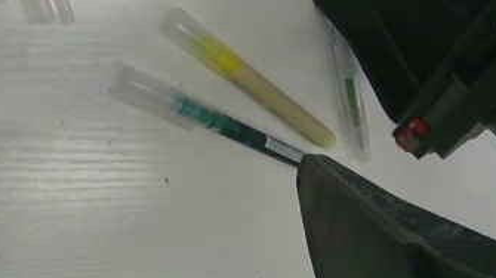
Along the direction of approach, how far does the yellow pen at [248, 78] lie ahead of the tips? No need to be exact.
10 cm
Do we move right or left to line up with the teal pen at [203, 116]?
right
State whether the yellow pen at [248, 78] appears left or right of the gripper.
right
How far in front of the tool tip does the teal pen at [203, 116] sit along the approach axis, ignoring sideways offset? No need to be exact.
8 cm
